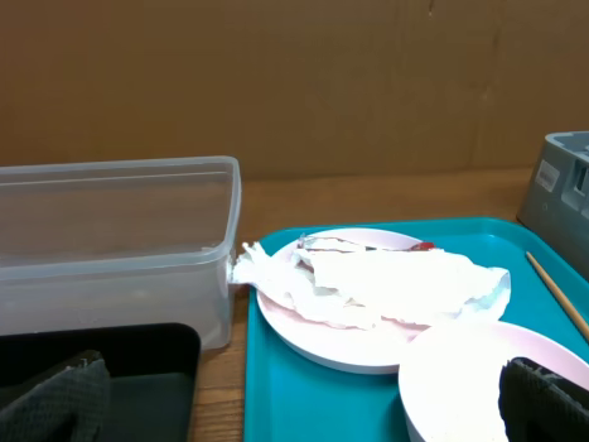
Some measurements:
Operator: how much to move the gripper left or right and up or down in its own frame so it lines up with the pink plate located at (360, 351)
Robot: 1.6 in right and 5.7 in down
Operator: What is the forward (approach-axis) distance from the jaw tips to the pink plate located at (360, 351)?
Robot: 6.5 in
